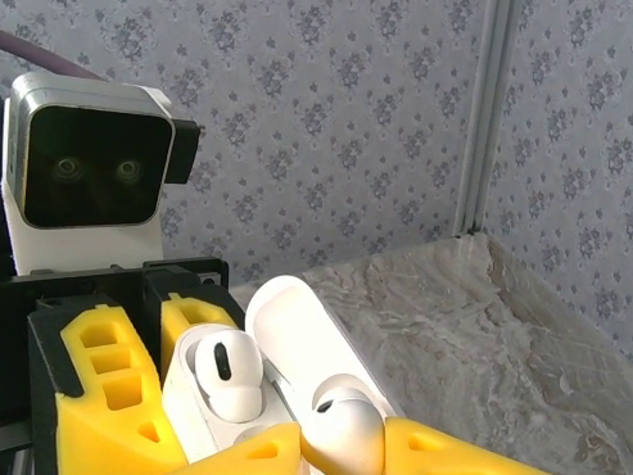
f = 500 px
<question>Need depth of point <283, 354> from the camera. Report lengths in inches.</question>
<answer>I'd estimate 4.9 inches.</answer>
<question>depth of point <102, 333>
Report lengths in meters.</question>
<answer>That's 0.147 meters.</answer>
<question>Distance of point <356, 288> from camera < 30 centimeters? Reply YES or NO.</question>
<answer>NO</answer>
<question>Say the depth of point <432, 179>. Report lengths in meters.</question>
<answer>Its depth is about 0.877 meters.</answer>
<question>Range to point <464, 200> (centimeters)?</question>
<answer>The depth is 91.3 centimeters.</answer>
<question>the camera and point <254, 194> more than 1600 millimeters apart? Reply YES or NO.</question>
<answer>NO</answer>
